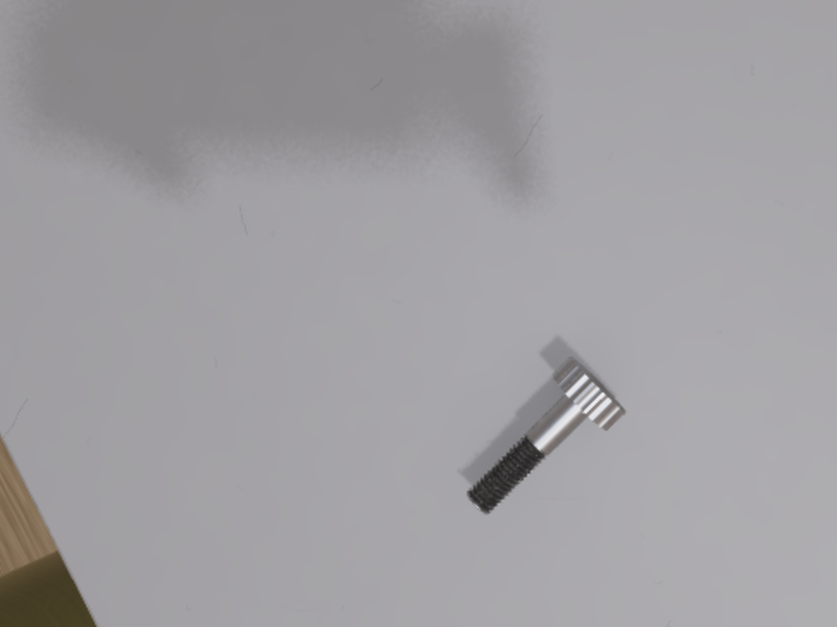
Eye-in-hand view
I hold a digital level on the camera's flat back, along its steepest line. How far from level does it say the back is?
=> 11°
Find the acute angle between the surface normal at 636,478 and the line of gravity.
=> 0°
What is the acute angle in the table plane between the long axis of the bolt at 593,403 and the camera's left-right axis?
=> 45°
